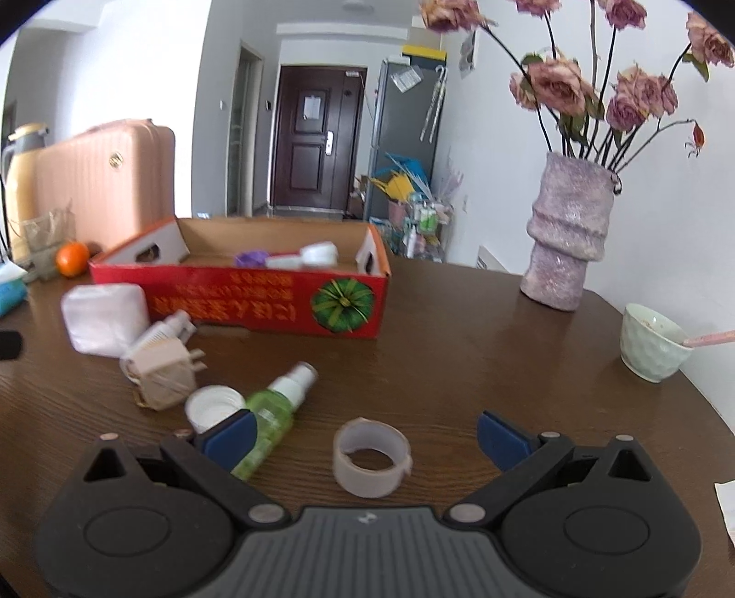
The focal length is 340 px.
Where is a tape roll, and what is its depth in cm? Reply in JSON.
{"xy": [358, 434], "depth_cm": 20.9}
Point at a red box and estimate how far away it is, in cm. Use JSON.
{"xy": [276, 306], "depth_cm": 31.5}
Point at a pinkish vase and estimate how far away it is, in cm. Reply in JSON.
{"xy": [568, 225], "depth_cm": 41.6}
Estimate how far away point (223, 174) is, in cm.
295.9
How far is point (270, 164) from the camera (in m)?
4.174
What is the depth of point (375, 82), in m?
3.590
